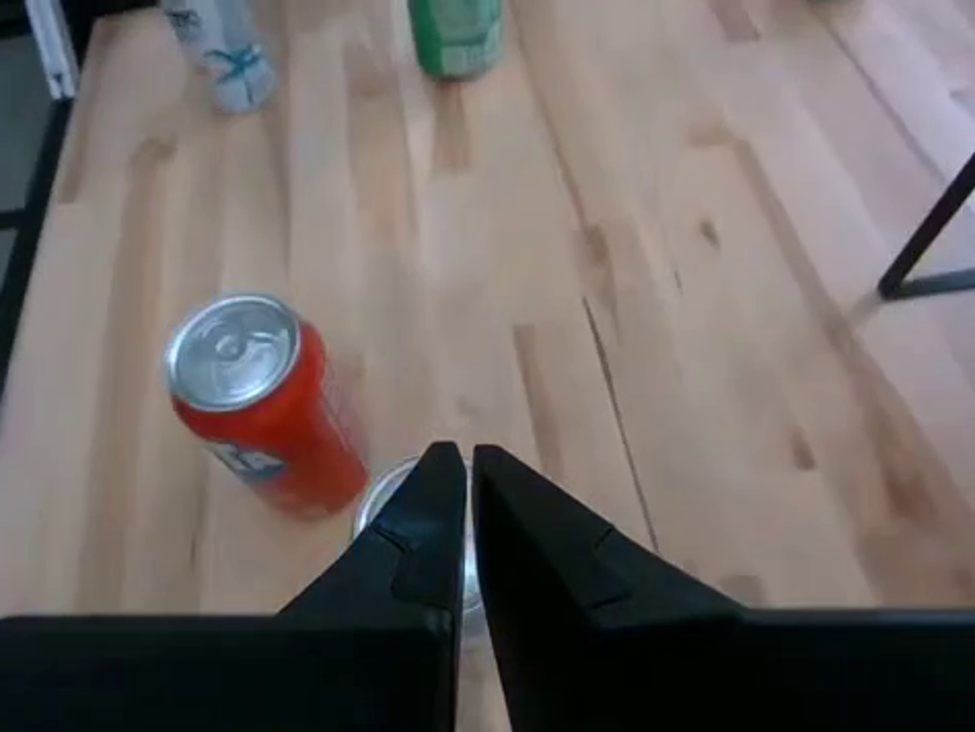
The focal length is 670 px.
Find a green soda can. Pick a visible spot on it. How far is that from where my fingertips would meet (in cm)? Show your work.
Where the fingertips would meet: at (482, 477), depth ~ 10.9 cm
Green soda can: at (467, 54), depth ~ 48.1 cm
Ahead = object depth - fingertip depth = 48.1 - 10.9 = 37.2 cm
Right of the fingertips ~ 2.6 cm
Down from the fingertips ~ -24.1 cm
Total distance = sqrt(ahead**2 + right**2 + down**2) = sqrt(37.2**2 + 2.6**2 + (-24.1)**2) = 44.4 cm
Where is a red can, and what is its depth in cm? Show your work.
Pixel: (262, 404)
Edge pixels: (220, 459), (326, 352)
Size in pixels = sqrt((326 - 220)**2 + (459 - 352)**2) = 151 px
Actual size ~ 6.0 cm
Distance from the camera = focal length * actual size / size in pixels = 670 * 6.0 / 151 = 26.6 cm
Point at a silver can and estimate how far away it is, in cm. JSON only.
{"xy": [247, 68], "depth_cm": 49.3}
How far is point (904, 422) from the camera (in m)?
0.328
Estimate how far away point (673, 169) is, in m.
0.430
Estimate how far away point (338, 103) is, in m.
0.511
